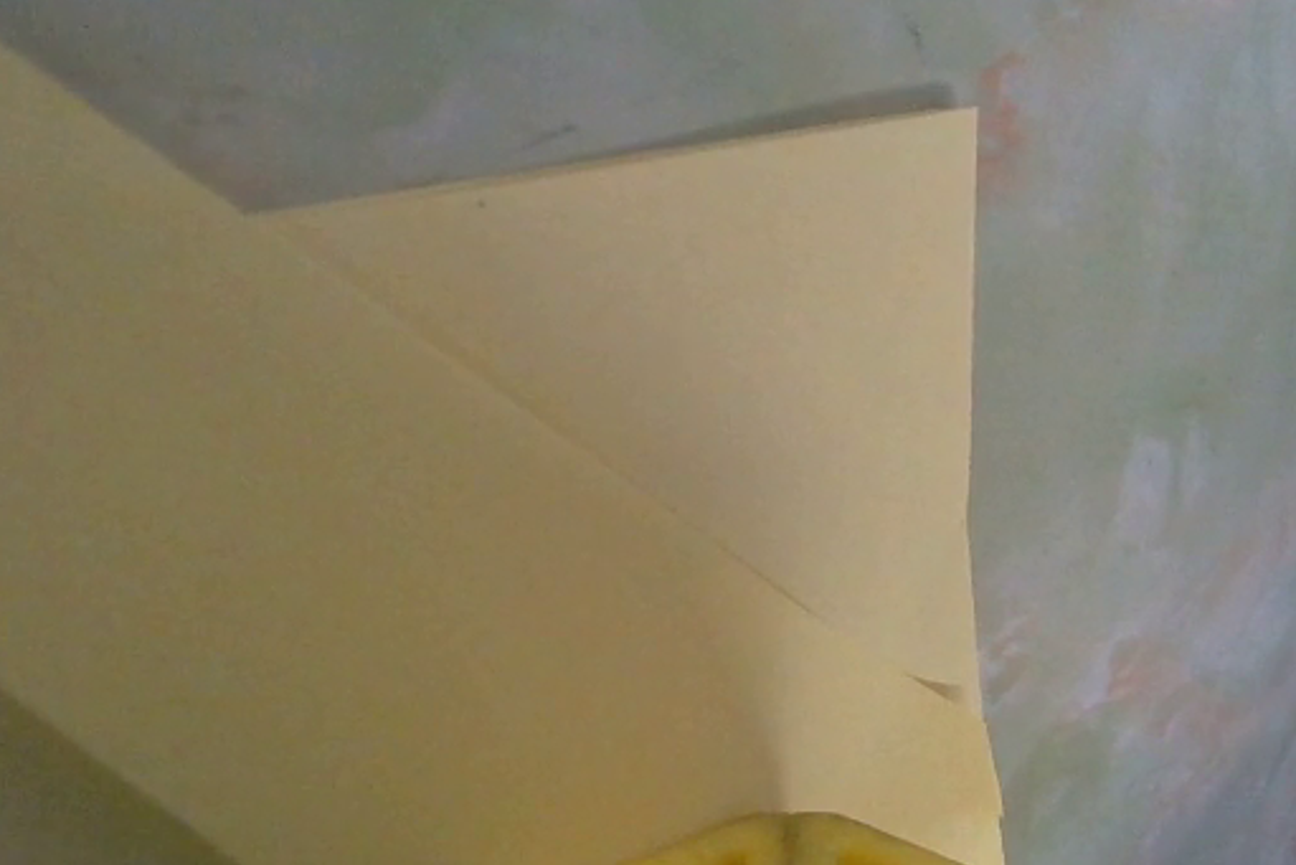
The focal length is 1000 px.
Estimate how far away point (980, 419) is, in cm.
9.9
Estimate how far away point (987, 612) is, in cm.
11.0
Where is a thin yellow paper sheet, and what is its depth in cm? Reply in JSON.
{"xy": [290, 569], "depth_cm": 5.7}
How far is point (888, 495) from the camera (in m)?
0.093
